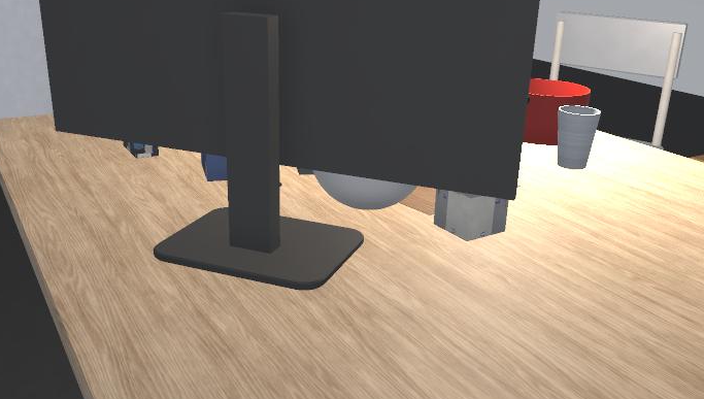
Prompt: What's the camera's distance to the cup near (575, 135)? Tell me briefly.
Response: The depth of the cup near (575, 135) is 47.1 inches.

Prompt: Quick check: how far is the monitor near (297, 88) from the cup near (575, 135)? Answer in a sentence.
Response: Measured in 3D, the distance from the monitor near (297, 88) to the cup near (575, 135) is 23.5 inches.

Prompt: How far apart are the spot at (436, 0) and the spot at (655, 377) in real space, point to point? Answer in a sentence.
Response: A straight line from the spot at (436, 0) to the spot at (655, 377) would be 16.1 inches long.

